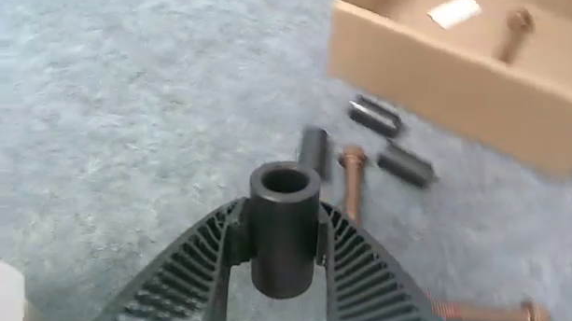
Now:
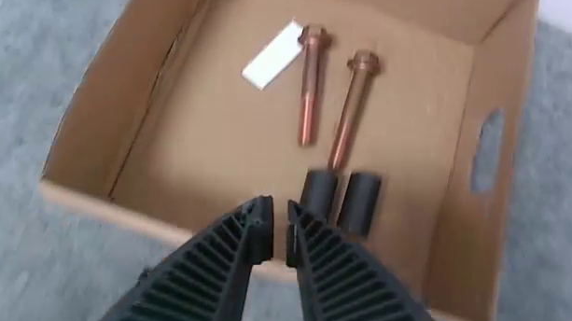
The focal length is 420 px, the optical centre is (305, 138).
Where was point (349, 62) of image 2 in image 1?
[506, 17]
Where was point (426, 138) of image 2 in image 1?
[563, 72]
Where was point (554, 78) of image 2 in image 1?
out of view
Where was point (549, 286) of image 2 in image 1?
out of view
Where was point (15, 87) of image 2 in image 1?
[282, 0]
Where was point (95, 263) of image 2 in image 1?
[321, 93]
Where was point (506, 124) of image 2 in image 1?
out of view
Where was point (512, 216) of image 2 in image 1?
out of view
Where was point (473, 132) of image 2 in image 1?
out of view
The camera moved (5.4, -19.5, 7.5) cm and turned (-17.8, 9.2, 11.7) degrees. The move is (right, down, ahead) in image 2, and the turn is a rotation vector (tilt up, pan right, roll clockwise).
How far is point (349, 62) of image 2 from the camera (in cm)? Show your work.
In image 1: (506, 17)
Lens distortion: small
Without the rotation = (506, 17) rotated by (17.8, -9.2, -11.7) degrees = (409, -168)
Shift in y = -168 - 62 = -230 px
Pixels from centre = -168 - 138 = -306 px
Depth = (focal length * move down - pixels from centre * move ahead) / shift = (420 * (-19.5) - (-306) * 7.5) / (-230) = (-8190 - (-2295)) / (-230) = -5895 / (-230) = 25.6 cm
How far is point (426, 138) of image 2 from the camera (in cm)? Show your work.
In image 1: (563, 72)
Lens distortion: small
Without the rotation = (563, 72) rotated by (17.8, -9.2, -11.7) degrees = (470, -110)
Shift in y = -110 - 138 = -248 px
Pixels from centre = -110 - 138 = -248 px
Depth = (focal length * move down - pixels from centre * move ahead) / shift = (420 * (-19.5) - (-248) * 7.5) / (-248) = (-8190 - (-1860)) / (-248) = -6330 / (-248) = 25.5 cm
